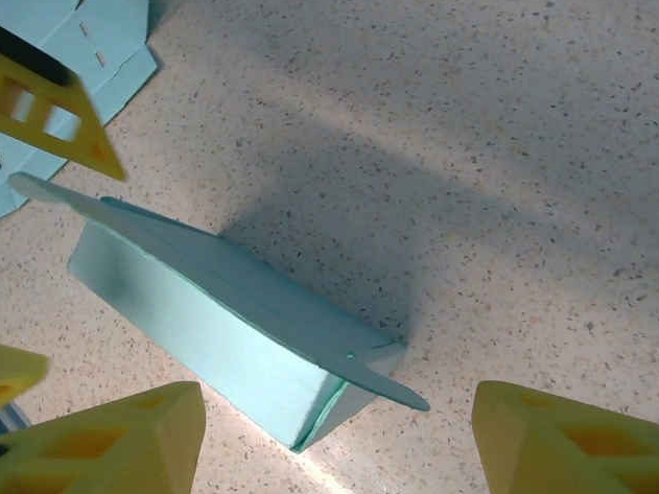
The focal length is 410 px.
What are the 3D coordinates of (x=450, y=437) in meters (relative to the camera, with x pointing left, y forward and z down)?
(-0.067, 0.224, 0.106)

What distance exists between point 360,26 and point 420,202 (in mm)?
137

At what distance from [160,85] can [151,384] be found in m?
0.242

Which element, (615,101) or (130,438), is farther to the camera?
(615,101)

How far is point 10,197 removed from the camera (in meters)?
0.379

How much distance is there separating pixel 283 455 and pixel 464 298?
0.148m

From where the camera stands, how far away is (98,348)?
0.318 m

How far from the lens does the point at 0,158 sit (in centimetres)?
39.8

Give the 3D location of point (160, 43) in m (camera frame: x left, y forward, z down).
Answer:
(0.146, 0.353, -0.176)

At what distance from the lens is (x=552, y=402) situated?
0.076m

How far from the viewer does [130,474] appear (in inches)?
2.46

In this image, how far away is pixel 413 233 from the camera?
25.1 centimetres

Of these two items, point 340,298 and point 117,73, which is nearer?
point 340,298

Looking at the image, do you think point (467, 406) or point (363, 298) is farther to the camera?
point (363, 298)

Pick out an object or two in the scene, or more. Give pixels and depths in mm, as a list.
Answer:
- box (206,320): 167 mm

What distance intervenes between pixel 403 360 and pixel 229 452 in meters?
0.132

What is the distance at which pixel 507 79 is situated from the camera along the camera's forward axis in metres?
0.247

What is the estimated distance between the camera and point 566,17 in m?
0.242
